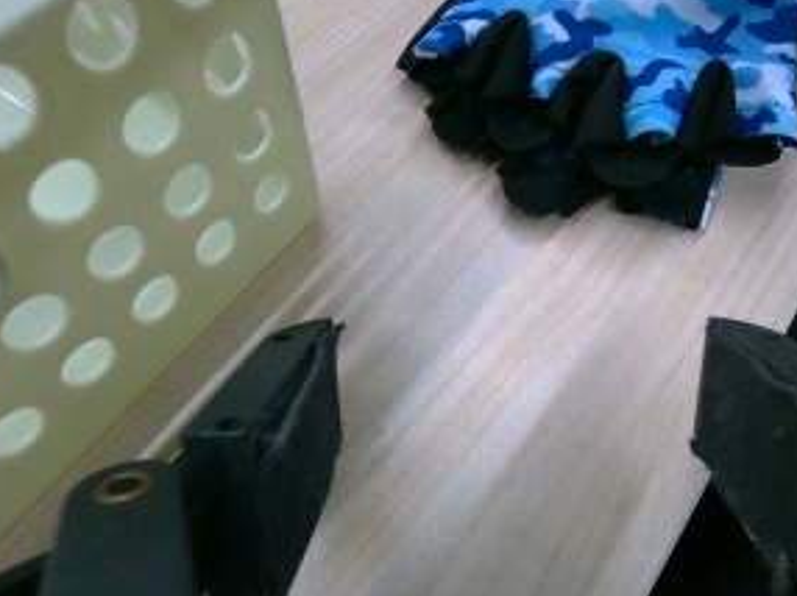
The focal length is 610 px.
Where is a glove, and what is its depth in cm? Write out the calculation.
Pixel: (617, 84)
Opposite edges: (430, 104), (795, 104)
Size in pixels = 795 − 430 = 365 px
Actual size ≈ 8.8 cm
Distance = focal length × actual size / size in pixels = 610 × 8.8 / 365 = 14.7 cm
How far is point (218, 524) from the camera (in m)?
0.065
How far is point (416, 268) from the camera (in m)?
0.139
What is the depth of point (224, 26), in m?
0.086
